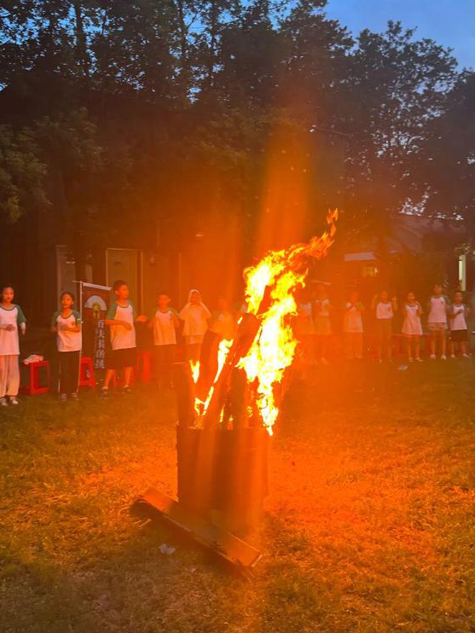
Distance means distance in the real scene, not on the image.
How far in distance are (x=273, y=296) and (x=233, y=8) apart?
15.1 meters

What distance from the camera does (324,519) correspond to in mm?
4857

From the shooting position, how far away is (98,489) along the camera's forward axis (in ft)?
18.3

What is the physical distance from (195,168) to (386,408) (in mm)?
6802

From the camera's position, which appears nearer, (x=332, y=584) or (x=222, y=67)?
(x=332, y=584)

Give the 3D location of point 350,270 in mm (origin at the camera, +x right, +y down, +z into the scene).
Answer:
(7183, -2899, 38869)

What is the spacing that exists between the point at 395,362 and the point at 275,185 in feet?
17.1

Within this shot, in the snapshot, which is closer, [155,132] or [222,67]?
[155,132]

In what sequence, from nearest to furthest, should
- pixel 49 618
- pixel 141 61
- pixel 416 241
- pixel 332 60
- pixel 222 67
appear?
pixel 49 618 < pixel 141 61 < pixel 222 67 < pixel 332 60 < pixel 416 241

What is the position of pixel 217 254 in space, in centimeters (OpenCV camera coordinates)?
(-73, -221, 2187)

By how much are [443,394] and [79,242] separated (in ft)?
33.4

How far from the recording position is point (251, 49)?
54.6ft

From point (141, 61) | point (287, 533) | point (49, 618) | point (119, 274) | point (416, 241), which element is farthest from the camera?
point (416, 241)

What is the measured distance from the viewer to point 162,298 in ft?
36.5

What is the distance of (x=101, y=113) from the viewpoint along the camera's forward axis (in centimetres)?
1348

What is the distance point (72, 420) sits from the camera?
8.30m

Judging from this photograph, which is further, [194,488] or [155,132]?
[155,132]

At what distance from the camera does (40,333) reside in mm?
17567

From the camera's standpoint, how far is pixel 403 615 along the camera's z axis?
3.49m

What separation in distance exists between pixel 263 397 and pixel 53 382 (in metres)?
6.87

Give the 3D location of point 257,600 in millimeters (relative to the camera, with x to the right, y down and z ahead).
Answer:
(121, 1676, 3688)

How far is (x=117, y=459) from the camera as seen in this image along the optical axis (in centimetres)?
644

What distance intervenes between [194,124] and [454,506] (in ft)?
34.5
